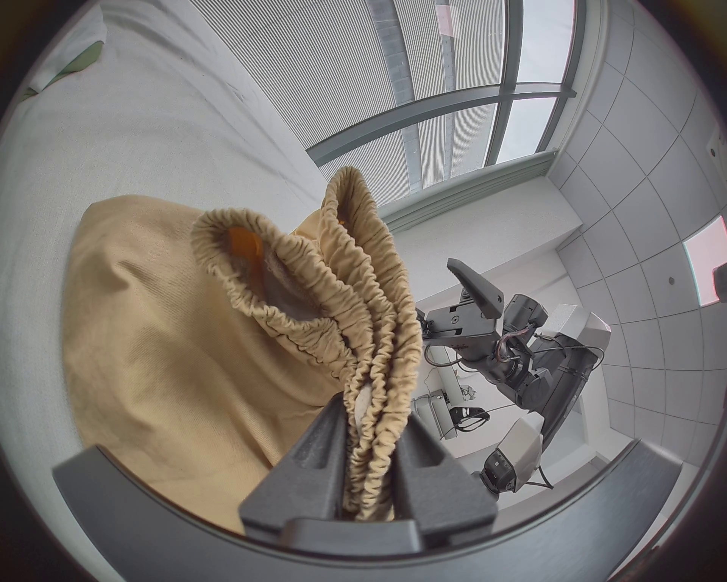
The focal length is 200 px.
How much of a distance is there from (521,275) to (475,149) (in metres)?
1.618

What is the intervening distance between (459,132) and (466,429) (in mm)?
2951

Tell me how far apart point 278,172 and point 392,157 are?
116.1 centimetres

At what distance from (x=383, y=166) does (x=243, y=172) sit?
4.375 feet

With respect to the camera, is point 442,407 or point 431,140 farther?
point 442,407

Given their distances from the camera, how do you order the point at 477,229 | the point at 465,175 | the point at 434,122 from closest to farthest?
the point at 434,122
the point at 465,175
the point at 477,229

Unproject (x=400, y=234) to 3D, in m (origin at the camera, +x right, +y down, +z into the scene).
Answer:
(0.404, -0.595, 2.003)

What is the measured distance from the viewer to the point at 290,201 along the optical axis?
45.2 centimetres

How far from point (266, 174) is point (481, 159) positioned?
2.062m

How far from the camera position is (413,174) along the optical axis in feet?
4.881

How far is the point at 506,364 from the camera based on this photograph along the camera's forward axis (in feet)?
0.697

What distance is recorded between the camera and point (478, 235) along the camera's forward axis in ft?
5.960

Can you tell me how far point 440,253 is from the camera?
1888 millimetres

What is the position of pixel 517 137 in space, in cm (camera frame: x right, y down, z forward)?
(149.2, -148.5, 126.4)

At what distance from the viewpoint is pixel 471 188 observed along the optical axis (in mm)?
1678

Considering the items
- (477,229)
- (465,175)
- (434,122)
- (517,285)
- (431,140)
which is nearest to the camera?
(434,122)

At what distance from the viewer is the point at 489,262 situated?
1.764m

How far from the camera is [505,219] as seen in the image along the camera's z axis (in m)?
1.764

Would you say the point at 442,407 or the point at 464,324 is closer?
the point at 464,324

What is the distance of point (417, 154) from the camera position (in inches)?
50.96

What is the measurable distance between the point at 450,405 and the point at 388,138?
2.612 metres

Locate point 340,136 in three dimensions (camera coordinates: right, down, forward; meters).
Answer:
(-0.139, -1.001, 1.068)
